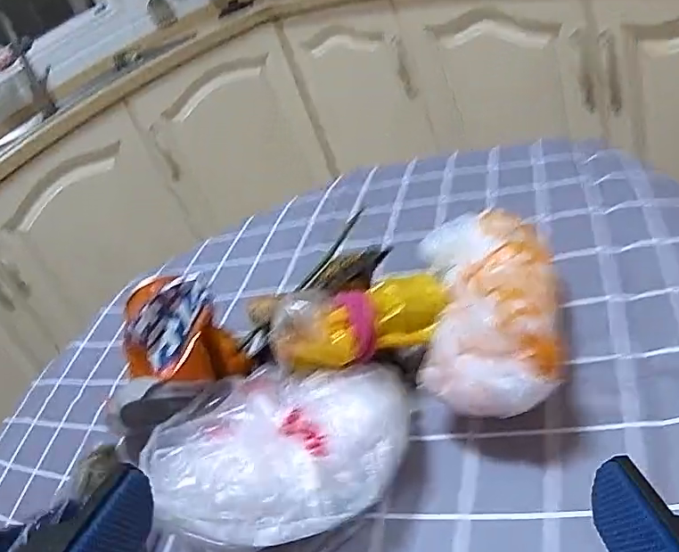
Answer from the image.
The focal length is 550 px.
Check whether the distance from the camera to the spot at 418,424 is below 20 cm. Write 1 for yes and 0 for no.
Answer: 0
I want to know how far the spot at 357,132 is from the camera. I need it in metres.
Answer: 1.330
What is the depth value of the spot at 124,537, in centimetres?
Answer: 9.4
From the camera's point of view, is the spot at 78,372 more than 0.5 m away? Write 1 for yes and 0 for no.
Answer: 0
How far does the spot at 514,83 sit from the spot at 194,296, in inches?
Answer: 31.9
